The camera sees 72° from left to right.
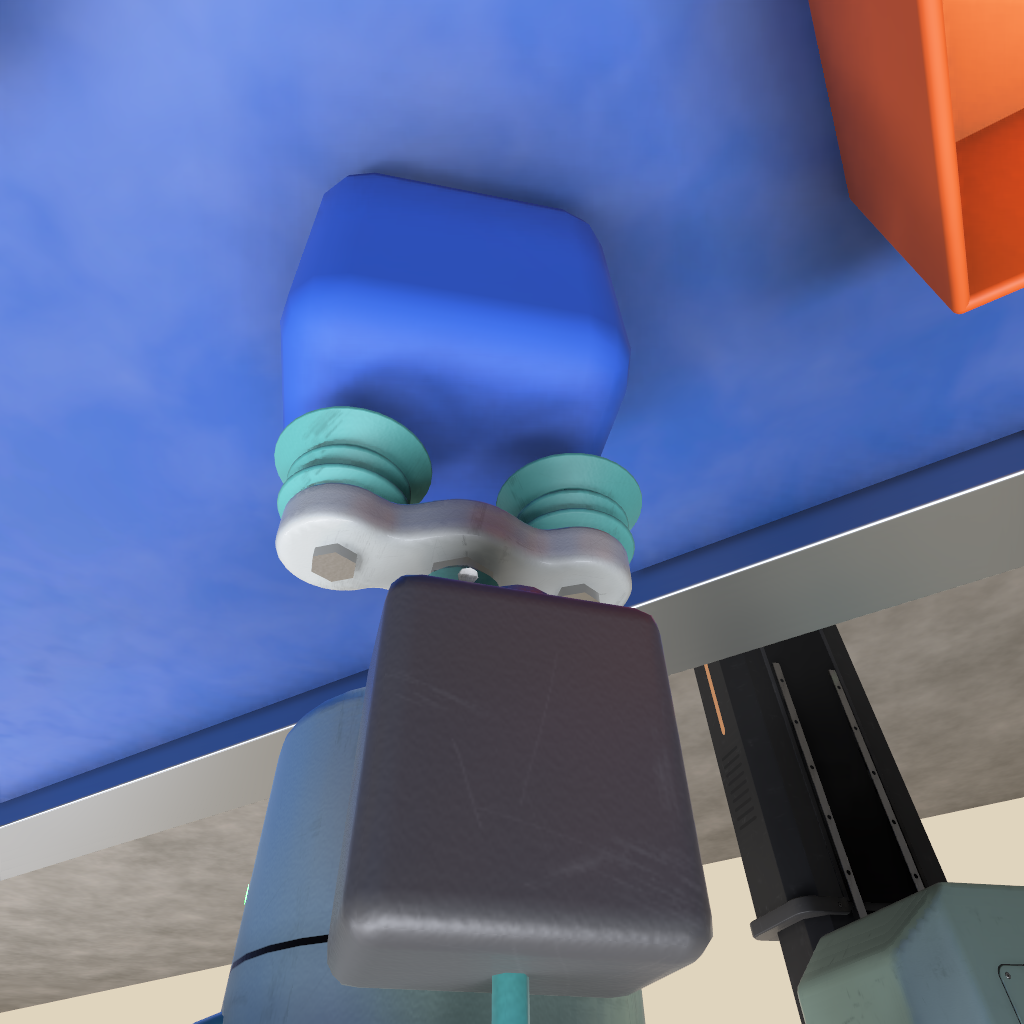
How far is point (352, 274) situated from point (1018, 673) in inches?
106.84

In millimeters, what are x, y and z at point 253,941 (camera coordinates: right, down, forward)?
(-29, 49, 80)

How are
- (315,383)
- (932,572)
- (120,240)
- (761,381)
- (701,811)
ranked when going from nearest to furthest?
(315,383) → (120,240) → (761,381) → (932,572) → (701,811)

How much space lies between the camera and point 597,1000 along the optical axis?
0.247 feet

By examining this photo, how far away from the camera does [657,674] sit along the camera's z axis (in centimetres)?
7.6

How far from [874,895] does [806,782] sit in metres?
0.129

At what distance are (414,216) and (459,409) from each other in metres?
0.056

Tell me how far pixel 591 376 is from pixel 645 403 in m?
0.116

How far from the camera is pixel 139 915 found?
3679mm

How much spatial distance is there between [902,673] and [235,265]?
2.449 m

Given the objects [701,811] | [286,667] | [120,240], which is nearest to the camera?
[120,240]

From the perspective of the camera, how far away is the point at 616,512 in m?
0.148

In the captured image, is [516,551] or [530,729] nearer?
[530,729]

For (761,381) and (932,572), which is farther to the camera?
(932,572)

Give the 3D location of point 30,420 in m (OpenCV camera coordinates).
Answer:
(-0.182, -0.035, 0.266)

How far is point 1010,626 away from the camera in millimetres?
2040

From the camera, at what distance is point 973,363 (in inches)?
10.44

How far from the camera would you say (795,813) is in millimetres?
817

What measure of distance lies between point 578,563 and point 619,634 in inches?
2.25

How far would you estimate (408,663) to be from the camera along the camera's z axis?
0.068 meters

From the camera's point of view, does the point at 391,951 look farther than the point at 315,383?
No

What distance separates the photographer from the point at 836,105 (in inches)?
7.55

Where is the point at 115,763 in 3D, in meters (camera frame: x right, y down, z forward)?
(-0.263, 0.167, 0.467)
